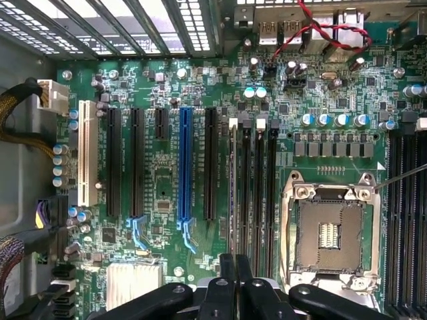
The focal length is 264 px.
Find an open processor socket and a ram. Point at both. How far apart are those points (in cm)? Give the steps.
Open processor socket: at (330, 233), depth ≈ 20.9 cm
Ram: at (231, 187), depth ≈ 21.1 cm
Offset across the image ≈ 8.7 cm
Depth offset = 21.1 − 20.9 = 0.2 cm
Total distance = √(offset across the image² + depth offset²) = √(8.7² + 0.2²) = 8.7 cm
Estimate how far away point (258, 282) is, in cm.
10.2
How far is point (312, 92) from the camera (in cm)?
20.9
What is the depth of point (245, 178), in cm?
21.2
